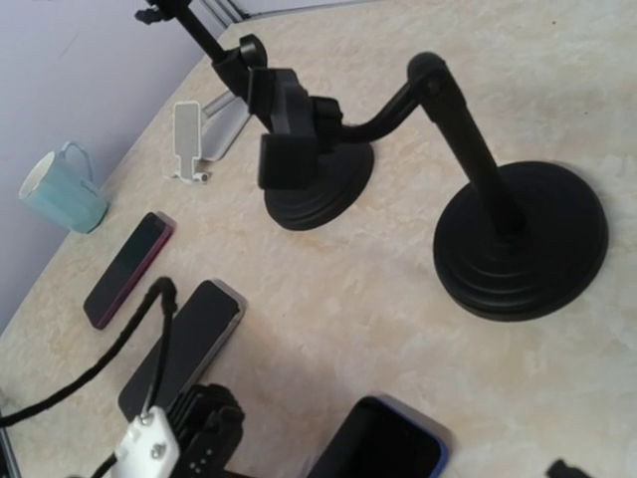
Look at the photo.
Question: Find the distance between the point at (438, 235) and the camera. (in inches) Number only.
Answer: 13.3

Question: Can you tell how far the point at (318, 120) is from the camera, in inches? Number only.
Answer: 8.8

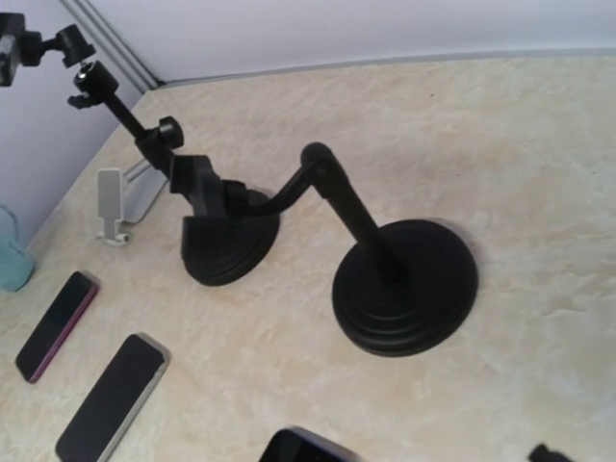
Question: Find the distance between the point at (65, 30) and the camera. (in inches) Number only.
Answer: 13.0

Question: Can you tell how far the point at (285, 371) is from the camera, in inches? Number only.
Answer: 14.9

